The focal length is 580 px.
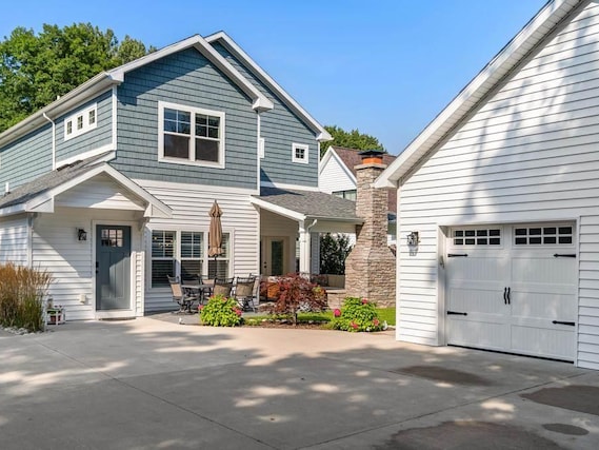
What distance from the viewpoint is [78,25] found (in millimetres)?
38056

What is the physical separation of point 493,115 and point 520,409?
5.24m

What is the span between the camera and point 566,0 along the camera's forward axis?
28.4ft

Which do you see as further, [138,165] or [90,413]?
[138,165]

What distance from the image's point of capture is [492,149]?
32.4 feet

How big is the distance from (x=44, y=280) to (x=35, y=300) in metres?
0.47

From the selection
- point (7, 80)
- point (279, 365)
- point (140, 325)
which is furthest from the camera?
point (7, 80)

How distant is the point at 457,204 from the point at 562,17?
335 centimetres

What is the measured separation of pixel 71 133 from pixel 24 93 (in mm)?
22095

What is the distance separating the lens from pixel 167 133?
1595 centimetres

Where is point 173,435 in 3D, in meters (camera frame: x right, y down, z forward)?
(-1.15, 1.92, 5.30)

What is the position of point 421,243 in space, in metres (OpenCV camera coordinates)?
(2.28, 0.35, 10.94)

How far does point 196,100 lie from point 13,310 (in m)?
7.51

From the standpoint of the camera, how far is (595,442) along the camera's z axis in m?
5.31

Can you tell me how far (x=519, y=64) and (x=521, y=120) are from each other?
2.98 ft

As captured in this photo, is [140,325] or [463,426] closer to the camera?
[463,426]

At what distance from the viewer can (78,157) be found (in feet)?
55.1

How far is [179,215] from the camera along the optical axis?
16.1m

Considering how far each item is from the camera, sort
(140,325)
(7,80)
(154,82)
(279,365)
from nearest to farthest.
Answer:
(279,365)
(140,325)
(154,82)
(7,80)

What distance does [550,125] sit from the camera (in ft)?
30.0

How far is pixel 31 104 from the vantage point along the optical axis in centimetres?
3638

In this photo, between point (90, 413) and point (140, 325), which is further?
point (140, 325)

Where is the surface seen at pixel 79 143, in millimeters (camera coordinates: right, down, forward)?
(-6384, -2352, 16797)
